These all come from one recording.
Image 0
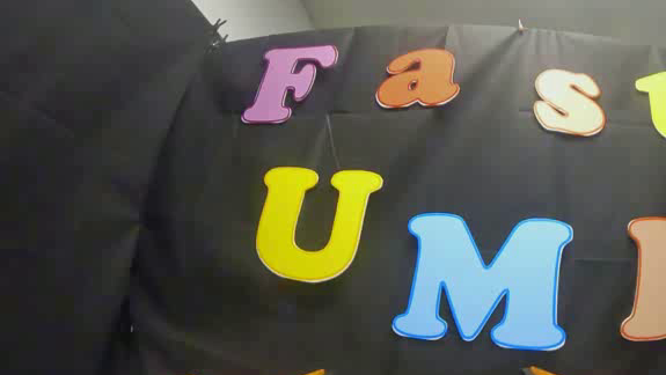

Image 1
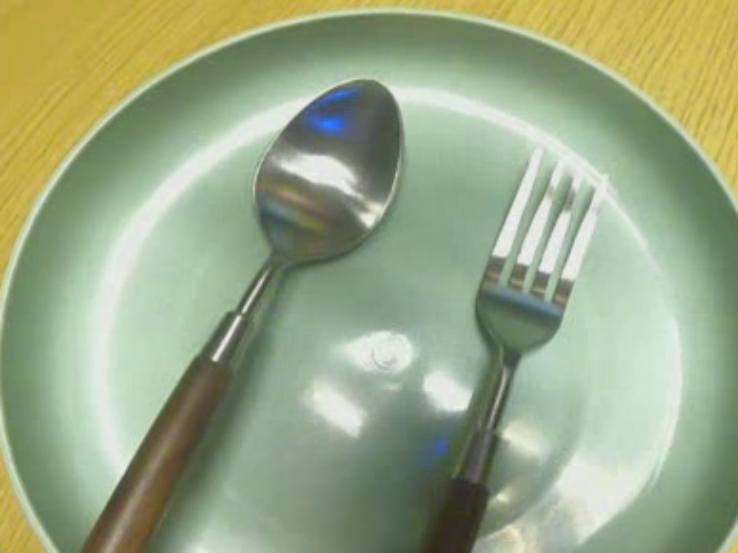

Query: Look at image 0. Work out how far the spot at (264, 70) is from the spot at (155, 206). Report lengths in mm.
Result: about 547 millimeters
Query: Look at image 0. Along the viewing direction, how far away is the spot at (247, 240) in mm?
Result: about 888 millimeters
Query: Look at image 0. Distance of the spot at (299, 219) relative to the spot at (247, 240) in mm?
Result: about 145 millimeters
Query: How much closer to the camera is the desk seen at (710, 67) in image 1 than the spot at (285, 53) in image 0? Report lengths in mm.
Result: 886 millimeters
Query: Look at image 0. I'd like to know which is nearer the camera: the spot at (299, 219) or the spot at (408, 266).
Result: the spot at (408, 266)
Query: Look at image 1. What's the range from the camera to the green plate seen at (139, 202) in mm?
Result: about 170 millimeters
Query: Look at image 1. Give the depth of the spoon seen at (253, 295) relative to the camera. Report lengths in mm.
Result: about 158 millimeters
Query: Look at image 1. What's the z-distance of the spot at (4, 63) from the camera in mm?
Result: about 215 millimeters
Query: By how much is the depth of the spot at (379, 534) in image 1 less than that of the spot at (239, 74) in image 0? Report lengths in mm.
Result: 971 millimeters
